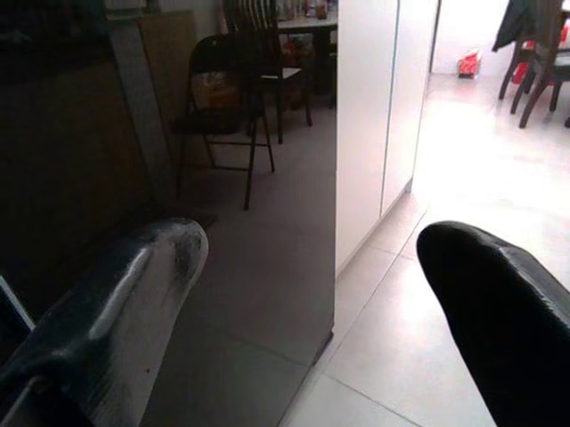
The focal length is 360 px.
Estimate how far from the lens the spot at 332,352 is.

about 97.4 centimeters

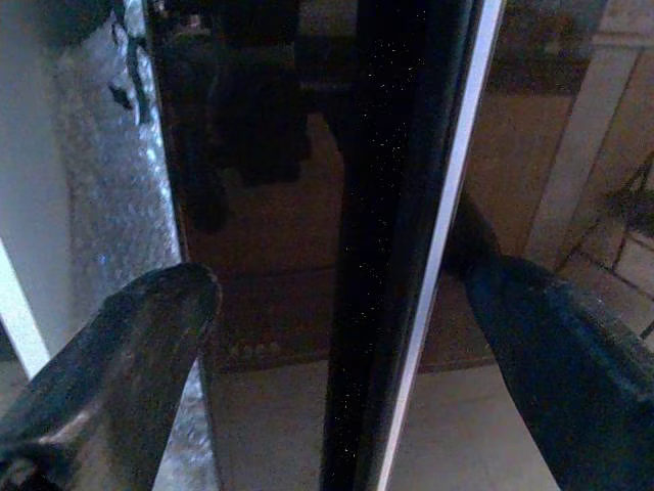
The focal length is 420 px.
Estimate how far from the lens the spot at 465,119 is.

about 8.7 centimeters

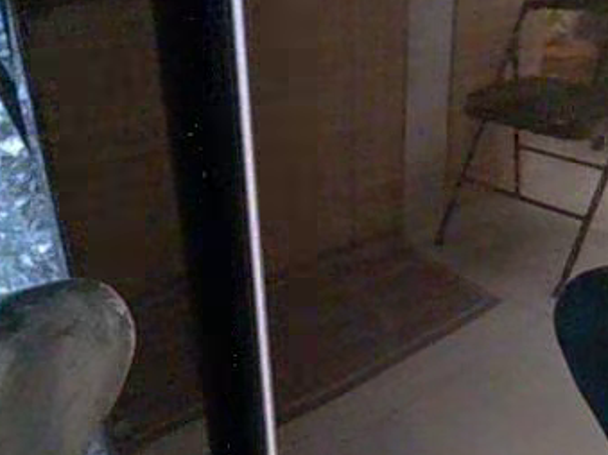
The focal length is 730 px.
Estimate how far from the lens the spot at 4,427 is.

about 6.7 centimeters

